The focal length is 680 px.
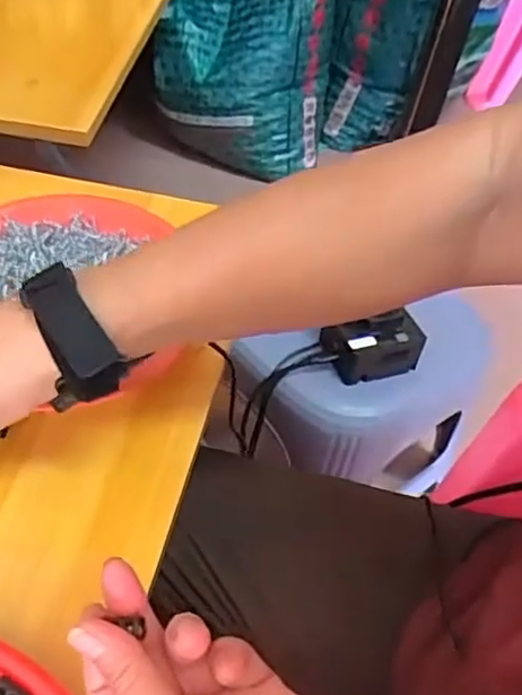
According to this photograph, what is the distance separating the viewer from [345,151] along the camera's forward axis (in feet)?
5.141

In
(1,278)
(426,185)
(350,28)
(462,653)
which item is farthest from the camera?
(350,28)

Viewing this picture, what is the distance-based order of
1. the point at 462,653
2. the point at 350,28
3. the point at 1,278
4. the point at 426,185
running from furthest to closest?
the point at 350,28 > the point at 1,278 > the point at 462,653 > the point at 426,185

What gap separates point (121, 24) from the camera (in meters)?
1.169

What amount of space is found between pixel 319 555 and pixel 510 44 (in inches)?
60.11

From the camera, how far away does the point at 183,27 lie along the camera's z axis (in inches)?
52.00

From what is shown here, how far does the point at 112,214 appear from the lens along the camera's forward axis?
50.1 centimetres

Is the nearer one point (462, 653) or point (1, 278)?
point (462, 653)

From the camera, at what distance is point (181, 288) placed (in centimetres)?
30.5

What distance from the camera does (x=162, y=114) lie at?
138.9 centimetres

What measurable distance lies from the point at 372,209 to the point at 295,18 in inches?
44.31

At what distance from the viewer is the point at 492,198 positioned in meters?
0.308

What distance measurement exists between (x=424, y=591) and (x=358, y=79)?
1.236 metres

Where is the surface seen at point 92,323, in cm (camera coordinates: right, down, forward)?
(-7.5, -1.0, 29.3)

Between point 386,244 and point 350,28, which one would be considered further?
point 350,28

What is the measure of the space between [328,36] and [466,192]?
3.862 ft

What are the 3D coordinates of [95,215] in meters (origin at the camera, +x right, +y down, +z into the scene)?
(-0.124, -0.095, 0.499)

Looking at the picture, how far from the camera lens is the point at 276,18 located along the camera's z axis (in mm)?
1333

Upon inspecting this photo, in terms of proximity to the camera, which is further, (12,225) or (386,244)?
(12,225)

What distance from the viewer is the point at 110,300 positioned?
29.9 cm

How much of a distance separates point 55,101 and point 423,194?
45.35 inches

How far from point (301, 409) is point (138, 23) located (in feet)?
2.619

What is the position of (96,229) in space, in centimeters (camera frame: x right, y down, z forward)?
(-12.2, -8.4, 49.6)
